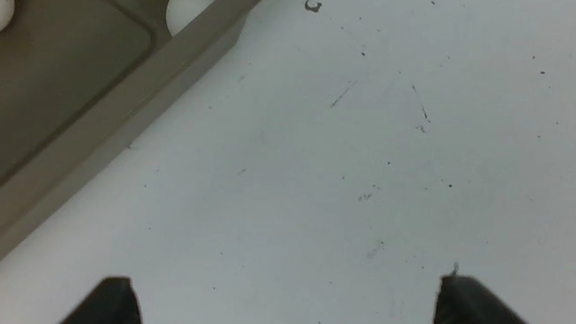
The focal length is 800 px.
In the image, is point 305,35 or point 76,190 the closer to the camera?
point 76,190

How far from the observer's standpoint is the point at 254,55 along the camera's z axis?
0.469m

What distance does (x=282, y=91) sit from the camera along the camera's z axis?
0.458m

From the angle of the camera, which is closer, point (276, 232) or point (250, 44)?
point (276, 232)

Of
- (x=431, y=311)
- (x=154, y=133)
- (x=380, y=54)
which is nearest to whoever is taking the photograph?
(x=431, y=311)

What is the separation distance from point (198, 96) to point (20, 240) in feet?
0.415

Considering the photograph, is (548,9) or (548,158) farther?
(548,9)

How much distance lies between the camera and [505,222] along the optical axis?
1.404ft

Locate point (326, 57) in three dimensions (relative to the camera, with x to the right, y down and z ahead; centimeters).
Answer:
(2.3, -6.2, 47.1)

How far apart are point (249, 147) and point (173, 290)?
90 millimetres

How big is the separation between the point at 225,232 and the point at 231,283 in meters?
0.028

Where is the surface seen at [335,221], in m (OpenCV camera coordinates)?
(0.025, 0.031, 0.422)

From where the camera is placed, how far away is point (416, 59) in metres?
0.474

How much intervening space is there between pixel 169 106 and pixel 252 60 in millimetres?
60

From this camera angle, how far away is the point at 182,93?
0.452m

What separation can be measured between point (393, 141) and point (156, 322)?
0.162 meters

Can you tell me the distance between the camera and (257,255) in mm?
410

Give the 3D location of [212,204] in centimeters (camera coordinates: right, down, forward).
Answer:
(-4.0, 2.2, 42.2)

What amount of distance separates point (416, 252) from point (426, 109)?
88 mm

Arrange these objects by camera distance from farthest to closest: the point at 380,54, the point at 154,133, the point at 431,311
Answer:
the point at 380,54
the point at 154,133
the point at 431,311

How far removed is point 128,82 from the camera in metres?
0.348

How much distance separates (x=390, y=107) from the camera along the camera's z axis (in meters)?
0.457

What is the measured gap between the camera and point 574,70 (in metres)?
0.477
